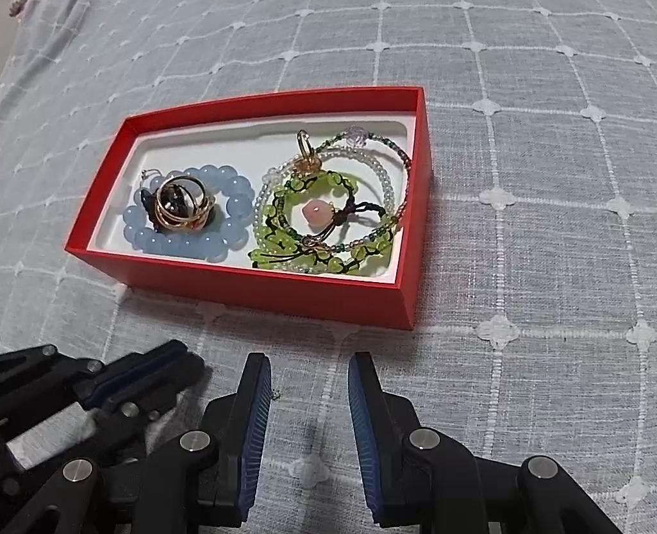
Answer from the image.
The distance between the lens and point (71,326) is 22.6 cm.
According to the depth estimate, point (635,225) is 15.8 cm from the camera.
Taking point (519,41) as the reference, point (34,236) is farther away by 4.7 cm.
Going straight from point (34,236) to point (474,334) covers 35.8 cm.
